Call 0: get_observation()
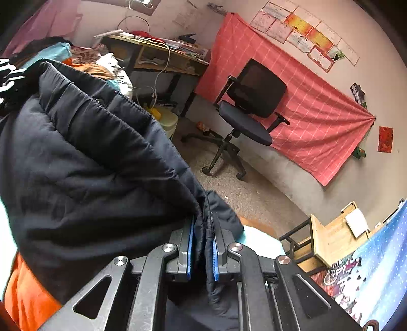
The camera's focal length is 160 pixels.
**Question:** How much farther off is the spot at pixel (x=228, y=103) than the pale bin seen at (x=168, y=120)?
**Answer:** 0.30 m

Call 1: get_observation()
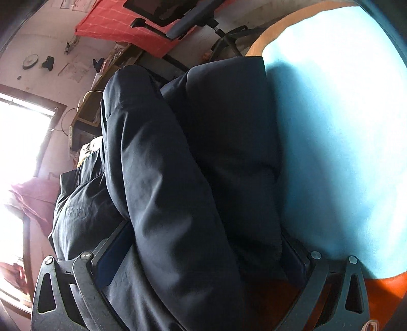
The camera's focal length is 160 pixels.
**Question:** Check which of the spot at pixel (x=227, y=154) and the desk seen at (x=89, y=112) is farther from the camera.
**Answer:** The desk seen at (x=89, y=112)

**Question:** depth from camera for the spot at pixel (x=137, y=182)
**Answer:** 0.08 m

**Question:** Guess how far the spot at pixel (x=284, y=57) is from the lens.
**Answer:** 0.07 m

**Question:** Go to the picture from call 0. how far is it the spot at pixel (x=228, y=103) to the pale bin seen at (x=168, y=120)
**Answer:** 0.57 m

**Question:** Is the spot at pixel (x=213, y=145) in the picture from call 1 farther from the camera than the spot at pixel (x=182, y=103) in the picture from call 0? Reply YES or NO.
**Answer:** NO

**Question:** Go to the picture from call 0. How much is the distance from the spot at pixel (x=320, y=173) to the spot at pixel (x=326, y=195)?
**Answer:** 0.32 m

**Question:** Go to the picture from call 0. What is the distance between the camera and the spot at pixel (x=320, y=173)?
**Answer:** 1.40 m

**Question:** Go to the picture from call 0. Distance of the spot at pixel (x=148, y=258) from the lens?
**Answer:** 0.07 m

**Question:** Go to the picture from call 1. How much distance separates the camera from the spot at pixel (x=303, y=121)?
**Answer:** 0.07 m

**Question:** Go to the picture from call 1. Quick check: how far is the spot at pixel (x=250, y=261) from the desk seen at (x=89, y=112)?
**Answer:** 0.95 m

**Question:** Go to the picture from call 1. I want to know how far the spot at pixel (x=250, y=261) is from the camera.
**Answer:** 0.08 m

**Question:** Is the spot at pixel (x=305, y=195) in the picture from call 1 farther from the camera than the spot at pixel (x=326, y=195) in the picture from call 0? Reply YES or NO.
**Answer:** NO

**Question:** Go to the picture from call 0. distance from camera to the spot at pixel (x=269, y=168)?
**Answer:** 1.66 m

